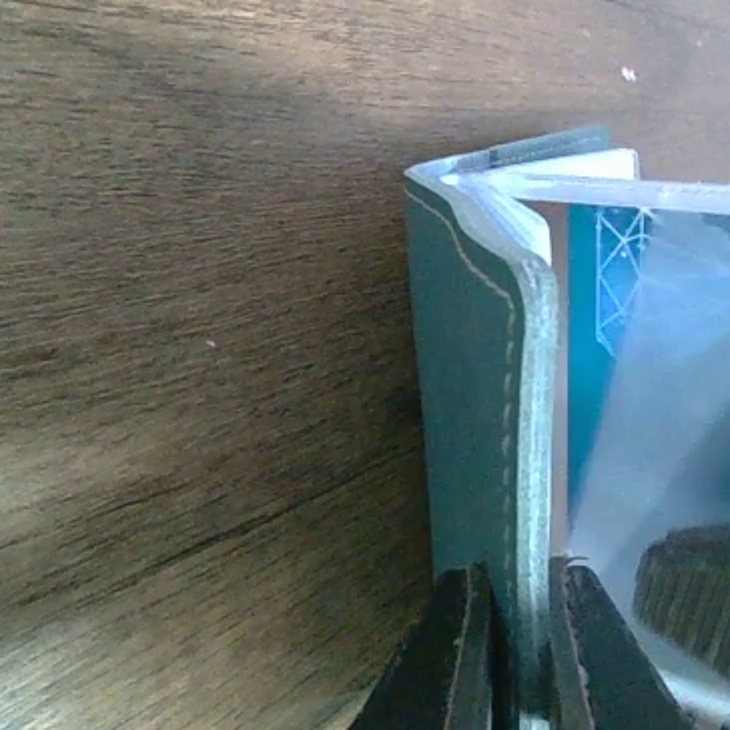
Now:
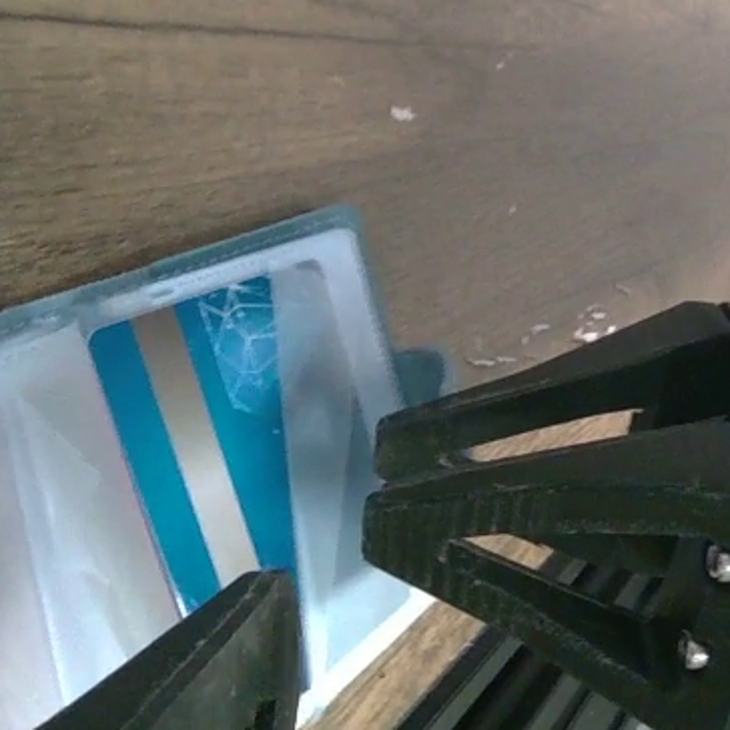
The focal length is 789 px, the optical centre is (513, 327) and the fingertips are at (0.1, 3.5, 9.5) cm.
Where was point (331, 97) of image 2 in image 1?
[581, 48]
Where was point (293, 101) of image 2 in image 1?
[556, 46]
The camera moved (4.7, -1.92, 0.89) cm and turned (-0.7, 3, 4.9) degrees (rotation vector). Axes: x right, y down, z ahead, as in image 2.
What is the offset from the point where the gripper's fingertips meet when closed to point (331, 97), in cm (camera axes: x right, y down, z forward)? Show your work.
In image 1: (581, 48)
Lens distortion: small
Corrected for the turn = (581, 48) rotated by (0.7, -3, -4.9) degrees = (515, 35)
Disparity in x = 515 - 331 = 184 px
Pixels from centre = 515 - 513 = 2 px
Depth = (focal length × move right - pixels from centre × move ahead) / disparity = (789 × 4.7 - 2 × 0.89) / 184 = (3708.3 - 1.78) / 184 = 3706.52 / 184 = 20.1 cm
Right of the camera = (x - centre x) × depth / focal length = (331 - 513) × 20.1 / 789 = -4.6 cm
Down from the camera = (y - centre y) × depth / focal length = (97 - 327) × 20.1 / 789 = -5.9 cm
Offset = (right, down, depth) - fingertips = (-4.6, -5.9, 20.1) - (0.1, 3.5, 9.5) = (-4.7, -9.4, 10.6) cm
Between the fingers? no
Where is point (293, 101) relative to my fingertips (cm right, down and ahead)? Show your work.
In image 1: (556, 46)
Lens distortion: small
Corrected for the turn = (556, 46) rotated by (0.7, -3, -4.9) degrees = (490, 34)
Disparity in x = 490 - 293 = 197 px
Pixels from centre = 490 - 513 = -23 px
Depth = (focal length × move right - pixels from centre × move ahead) / disparity = (789 × 4.7 - (-23) × 0.89) / 197 = (3708.3 - (-20.47)) / 197 = 3728.77 / 197 = 18.9 cm
Right of the camera = (x - centre x) × depth / focal length = (293 - 513) × 18.9 / 789 = -5.3 cm
Down from the camera = (y - centre y) × depth / focal length = (101 - 327) × 18.9 / 789 = -5.4 cm
Offset = (right, down, depth) - fingertips = (-5.3, -5.4, 18.9) - (0.1, 3.5, 9.5) = (-5.4, -8.9, 9.4) cm
Between the fingers? no
